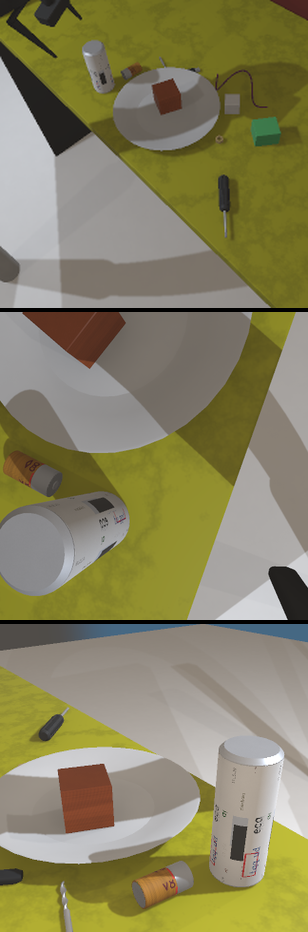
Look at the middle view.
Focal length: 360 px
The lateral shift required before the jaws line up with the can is 34mm to the left.
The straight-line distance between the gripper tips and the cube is 234mm.
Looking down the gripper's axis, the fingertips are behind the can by 87mm.
